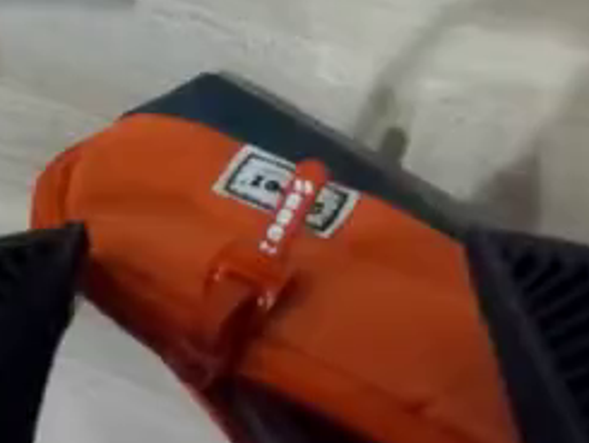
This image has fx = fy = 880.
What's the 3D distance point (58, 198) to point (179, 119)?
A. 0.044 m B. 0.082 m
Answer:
A.
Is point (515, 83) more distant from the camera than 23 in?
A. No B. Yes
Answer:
A.
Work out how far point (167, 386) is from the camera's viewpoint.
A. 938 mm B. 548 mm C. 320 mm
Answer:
C.
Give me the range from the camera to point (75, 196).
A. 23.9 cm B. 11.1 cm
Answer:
A.
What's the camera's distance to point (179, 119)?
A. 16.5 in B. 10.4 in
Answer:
B.
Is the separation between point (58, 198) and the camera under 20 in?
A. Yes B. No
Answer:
A.
